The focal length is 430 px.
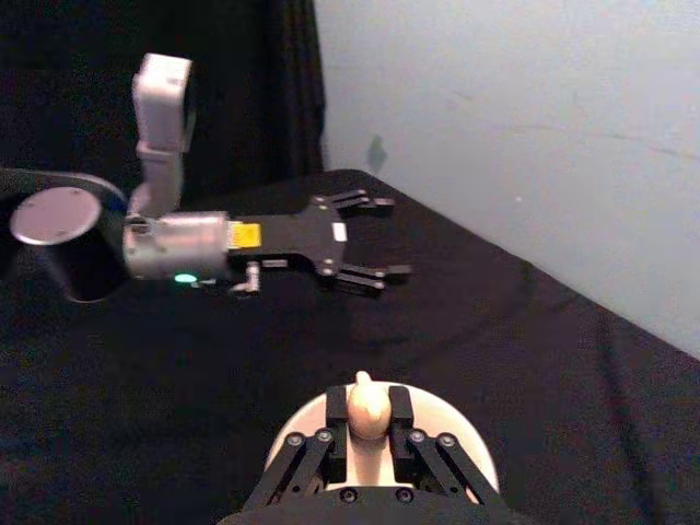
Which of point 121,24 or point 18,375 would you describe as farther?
point 121,24

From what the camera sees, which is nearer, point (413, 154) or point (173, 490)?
point (173, 490)

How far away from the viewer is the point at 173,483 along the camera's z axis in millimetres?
313

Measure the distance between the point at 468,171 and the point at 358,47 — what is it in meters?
0.324

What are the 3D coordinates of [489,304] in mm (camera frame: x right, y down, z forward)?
(158, 47, 479)

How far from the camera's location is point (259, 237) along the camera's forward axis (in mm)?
350

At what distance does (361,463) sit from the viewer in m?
0.151

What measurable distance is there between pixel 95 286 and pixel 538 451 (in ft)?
1.195

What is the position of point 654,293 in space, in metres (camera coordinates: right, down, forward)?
(0.303, 0.030, 0.422)

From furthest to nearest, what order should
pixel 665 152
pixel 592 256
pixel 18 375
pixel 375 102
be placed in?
1. pixel 375 102
2. pixel 592 256
3. pixel 18 375
4. pixel 665 152

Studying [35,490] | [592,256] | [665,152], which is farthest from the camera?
[592,256]

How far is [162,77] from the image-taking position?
0.751 feet

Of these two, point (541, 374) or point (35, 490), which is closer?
point (35, 490)

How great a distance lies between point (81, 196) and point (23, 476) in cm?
21.4

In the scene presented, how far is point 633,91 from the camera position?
386 mm

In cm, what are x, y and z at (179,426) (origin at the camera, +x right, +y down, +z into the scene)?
(-14.0, 13.6, 35.6)

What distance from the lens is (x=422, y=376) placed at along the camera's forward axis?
395mm

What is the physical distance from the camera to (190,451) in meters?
0.336

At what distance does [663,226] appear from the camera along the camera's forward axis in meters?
0.397

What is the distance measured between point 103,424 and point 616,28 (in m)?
0.566

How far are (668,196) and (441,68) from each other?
333 millimetres

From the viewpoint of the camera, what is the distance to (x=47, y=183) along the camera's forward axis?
340 mm

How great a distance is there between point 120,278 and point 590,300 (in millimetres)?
473
